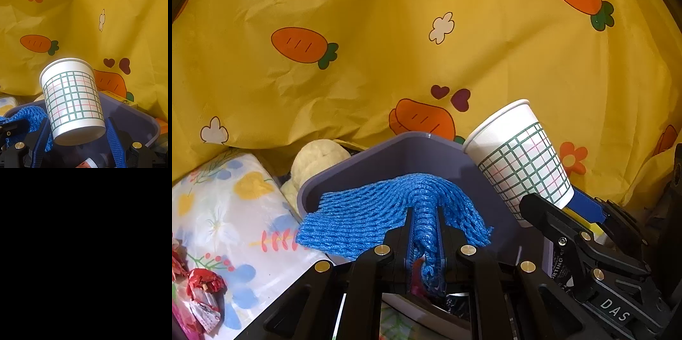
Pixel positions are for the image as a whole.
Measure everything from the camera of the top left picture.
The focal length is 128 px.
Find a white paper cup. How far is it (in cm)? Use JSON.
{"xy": [72, 103], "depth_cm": 10.7}
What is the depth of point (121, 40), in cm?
30.7
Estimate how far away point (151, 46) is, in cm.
25.0
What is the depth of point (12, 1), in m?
0.39
